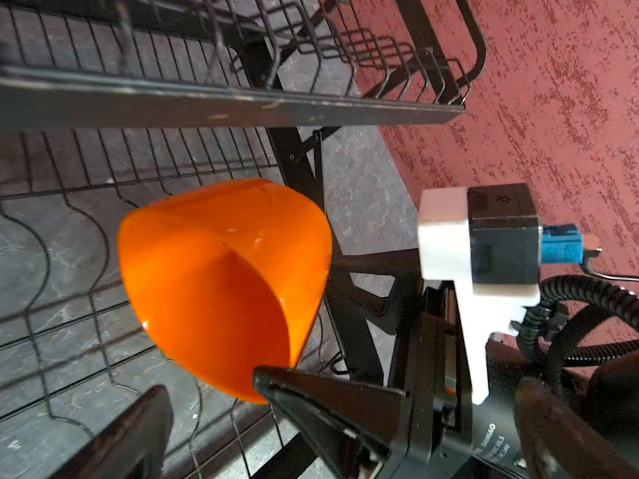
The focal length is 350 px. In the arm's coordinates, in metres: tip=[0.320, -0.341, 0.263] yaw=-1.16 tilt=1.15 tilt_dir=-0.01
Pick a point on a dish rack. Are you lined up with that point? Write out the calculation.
Dish rack: at (10, 87)
Going straight down, the gripper lands at: (111, 415)
Error right in the picture ≈ -0.086 m
Error up in the picture ≈ 0.050 m
Picture right, in the arm's axes = (cos(yaw), sin(yaw)) = (cos(-1.16), sin(-1.16)) = (0.399, -0.917)
Picture up, in the arm's axes = (-sin(yaw), cos(yaw)) = (0.917, 0.399)
Move = error right · picture right + error up · picture up = -0.086 · (0.399, -0.917) + 0.050 · (0.917, 0.399) = (0.012, 0.099) m
Target = tip + move = (0.320, -0.341) + (0.012, 0.099) = (0.332, -0.242) m
Length of the move = √(0.012² + 0.099²) = 0.100 m
Lined up (within 0.02 m)? 0.100 ≥ 0.02, so no
